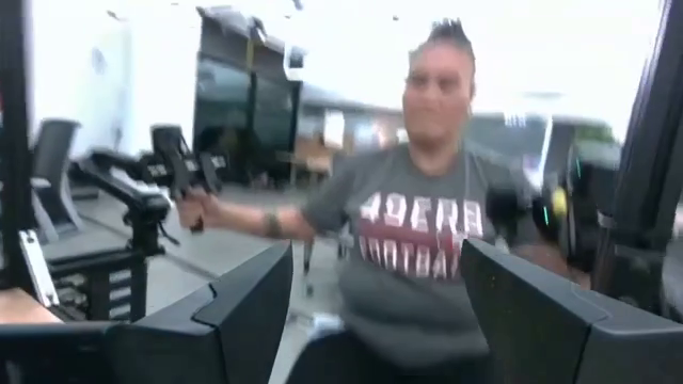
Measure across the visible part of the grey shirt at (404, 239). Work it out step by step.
Actual size ≈ 39.9 cm
Opposite edges: (377, 351), (421, 172)
Size in the image = sqrt((421 - 377)^2 + (351 - 172)^2) = 184 px
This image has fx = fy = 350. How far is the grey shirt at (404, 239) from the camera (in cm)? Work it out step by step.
Depth = focal length * actual size / size in the image = 350 * 39.9 / 184 = 75.9 cm
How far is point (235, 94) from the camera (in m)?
4.65
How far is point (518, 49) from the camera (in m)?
3.59
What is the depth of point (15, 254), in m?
0.62
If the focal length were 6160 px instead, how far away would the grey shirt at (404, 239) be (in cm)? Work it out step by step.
Depth = focal length * actual size / size in the image = 6160 * 39.9 / 184 = 1335.8 cm
